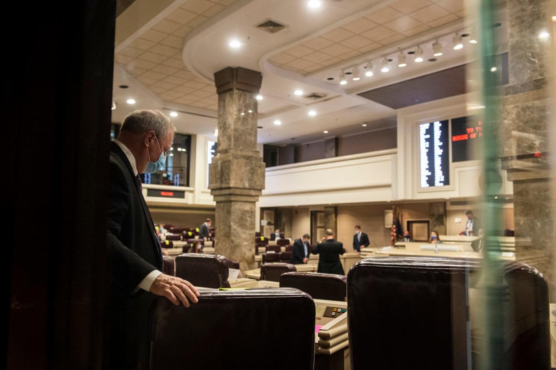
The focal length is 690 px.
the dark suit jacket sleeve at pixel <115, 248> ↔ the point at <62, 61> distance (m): 0.73
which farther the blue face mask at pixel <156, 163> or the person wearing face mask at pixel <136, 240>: blue face mask
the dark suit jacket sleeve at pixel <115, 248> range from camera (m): 2.61
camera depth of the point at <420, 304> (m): 2.47
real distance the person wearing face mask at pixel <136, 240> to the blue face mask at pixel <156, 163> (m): 0.53
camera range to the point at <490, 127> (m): 1.89
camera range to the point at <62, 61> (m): 2.27
